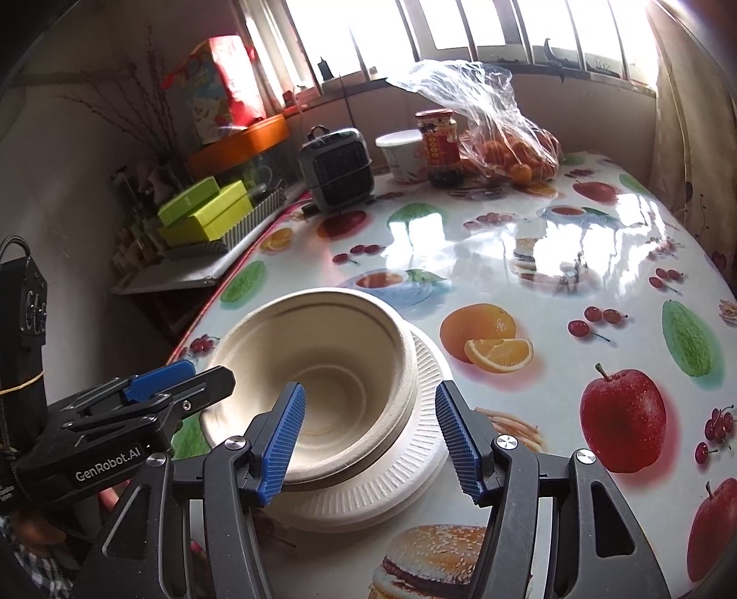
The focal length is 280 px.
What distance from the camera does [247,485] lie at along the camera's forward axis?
2.50 inches

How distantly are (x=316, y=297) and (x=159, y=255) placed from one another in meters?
0.832

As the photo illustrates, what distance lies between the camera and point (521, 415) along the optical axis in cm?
16.5

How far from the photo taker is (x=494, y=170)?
1.283 feet

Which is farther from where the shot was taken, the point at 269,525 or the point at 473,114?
the point at 473,114

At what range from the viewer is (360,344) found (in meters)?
0.185

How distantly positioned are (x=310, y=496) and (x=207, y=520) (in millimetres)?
117

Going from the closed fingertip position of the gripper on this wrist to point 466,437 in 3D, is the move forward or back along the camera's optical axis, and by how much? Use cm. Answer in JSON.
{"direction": "back", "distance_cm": 4.9}

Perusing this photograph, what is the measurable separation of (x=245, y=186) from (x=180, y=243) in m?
0.227

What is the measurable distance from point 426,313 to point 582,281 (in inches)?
6.51

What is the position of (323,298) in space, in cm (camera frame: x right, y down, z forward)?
(-3.1, -1.1, 19.4)

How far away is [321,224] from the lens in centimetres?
46.1

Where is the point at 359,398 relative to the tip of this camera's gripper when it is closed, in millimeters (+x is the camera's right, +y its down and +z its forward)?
(-7, 18, 51)

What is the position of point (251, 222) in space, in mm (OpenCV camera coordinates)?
(-256, -201, 565)

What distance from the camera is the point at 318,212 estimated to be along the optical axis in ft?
1.642

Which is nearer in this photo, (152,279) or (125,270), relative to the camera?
(152,279)

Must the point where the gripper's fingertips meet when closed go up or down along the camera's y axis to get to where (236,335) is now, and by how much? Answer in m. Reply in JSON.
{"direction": "up", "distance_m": 0.021}

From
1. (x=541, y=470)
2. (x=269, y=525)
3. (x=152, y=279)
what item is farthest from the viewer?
(x=152, y=279)

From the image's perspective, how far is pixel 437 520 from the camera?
0.134 meters

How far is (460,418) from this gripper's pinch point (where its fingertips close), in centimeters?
5.0

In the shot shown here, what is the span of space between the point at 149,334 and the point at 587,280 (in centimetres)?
131.1

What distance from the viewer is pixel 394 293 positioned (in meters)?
0.286

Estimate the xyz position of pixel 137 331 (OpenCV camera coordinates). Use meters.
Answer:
(-0.913, 0.067, 0.850)

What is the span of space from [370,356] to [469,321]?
10.4 cm

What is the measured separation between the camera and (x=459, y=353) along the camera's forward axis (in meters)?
0.215

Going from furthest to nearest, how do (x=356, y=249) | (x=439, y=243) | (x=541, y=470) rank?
(x=356, y=249)
(x=439, y=243)
(x=541, y=470)

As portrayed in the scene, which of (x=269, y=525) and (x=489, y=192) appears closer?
(x=269, y=525)
